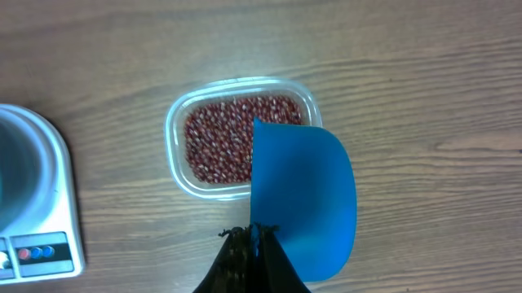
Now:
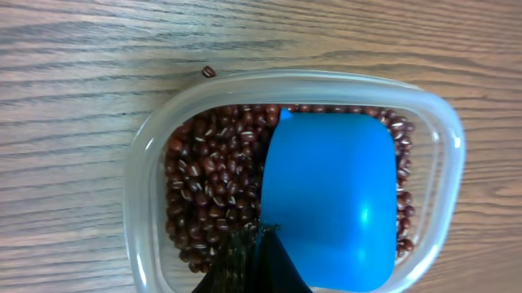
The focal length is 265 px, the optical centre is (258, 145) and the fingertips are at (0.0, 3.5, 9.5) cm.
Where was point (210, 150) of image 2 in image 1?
[202, 124]
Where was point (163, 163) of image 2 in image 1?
[182, 130]
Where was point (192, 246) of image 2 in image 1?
[198, 166]
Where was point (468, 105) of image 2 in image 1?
[379, 87]
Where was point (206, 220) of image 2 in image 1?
[202, 153]
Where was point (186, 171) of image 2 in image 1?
[192, 133]
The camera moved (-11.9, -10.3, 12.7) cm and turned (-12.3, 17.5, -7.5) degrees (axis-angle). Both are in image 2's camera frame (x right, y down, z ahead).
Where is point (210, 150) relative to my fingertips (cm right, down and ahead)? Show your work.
Same point in image 1: (202, 124)
Lens distortion: small
With the camera's turn undone = (202, 124) rotated by (12.3, -17.5, 7.5) degrees = (111, 43)
Shift in y = 43 − 150 = -107 px
Pixels from centre = 43 − 145 = -102 px
Depth = (focal length × move down − pixels from centre × move ahead) / shift = (265 × (-10.3) − (-102) × 12.7) / (-107) = (-2729.5 − (-1295.4)) / (-107) = -1434.1 / (-107) = 13.4 cm
Right of the camera = (x − centre x) × depth / focal length = (210 − 258) × 13.4 / 265 = -2.4 cm
Down from the camera = (y − centre y) × depth / focal length = (150 − 145) × 13.4 / 265 = 0.3 cm
From the fingertips = (right, down, depth) − fingertips = (-2.4, 0.3, 13.4) − (0.0, 3.5, 9.5) = (-2.4, -3.2, 3.9) cm
Between the fingers? no
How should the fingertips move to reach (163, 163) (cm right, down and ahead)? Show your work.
Same point in image 1: (182, 130)
Lens distortion: small
With the camera's turn undone = (182, 130) rotated by (12.3, -17.5, 7.5) degrees = (84, 46)
Shift in y = 46 − 163 = -117 px
Pixels from centre = 46 − 145 = -99 px
Depth = (focal length × move down − pixels from centre × move ahead) / shift = (265 × (-10.3) − (-99) × 12.7) / (-117) = (-2729.5 − (-1257.3)) / (-117) = -1472.2 / (-117) = 12.6 cm
Right of the camera = (x − centre x) × depth / focal length = (163 − 258) × 12.6 / 265 = -4.5 cm
Down from the camera = (y − centre y) × depth / focal length = (163 − 145) × 12.6 / 265 = 0.9 cm
From the fingertips = (right, down, depth) − fingertips = (-4.5, 0.9, 12.6) − (0.0, 3.5, 9.5) = (-4.5, -2.6, 3.1) cm
Between the fingers? no
